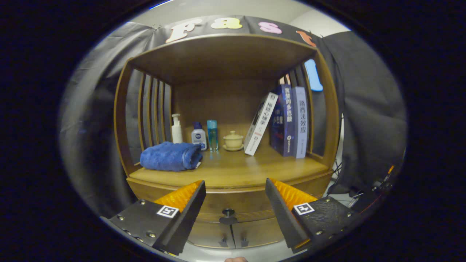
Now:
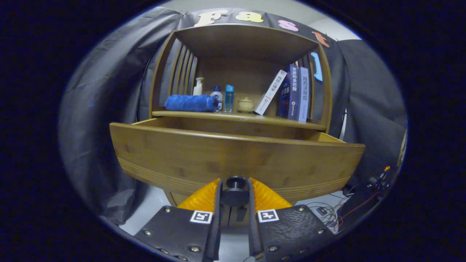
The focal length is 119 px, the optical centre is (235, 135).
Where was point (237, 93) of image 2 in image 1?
[222, 126]
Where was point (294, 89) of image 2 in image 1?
[289, 120]
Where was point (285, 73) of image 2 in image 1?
[276, 97]
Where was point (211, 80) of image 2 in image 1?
[190, 112]
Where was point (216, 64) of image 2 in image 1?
[193, 90]
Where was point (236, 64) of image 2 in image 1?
[215, 88]
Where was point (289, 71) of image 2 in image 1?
[281, 93]
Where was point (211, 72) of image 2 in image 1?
[189, 103]
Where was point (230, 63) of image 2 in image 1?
[209, 88]
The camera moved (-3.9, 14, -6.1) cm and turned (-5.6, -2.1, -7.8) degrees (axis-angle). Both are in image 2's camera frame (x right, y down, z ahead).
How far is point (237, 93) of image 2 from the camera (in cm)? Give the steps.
Same point in image 1: (222, 126)
Lens distortion: too large to triangulate
Estimated depth ≈ 59.7 cm
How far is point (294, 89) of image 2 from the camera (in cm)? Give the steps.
Same point in image 1: (289, 120)
Lens distortion: too large to triangulate
Estimated depth ≈ 38.8 cm
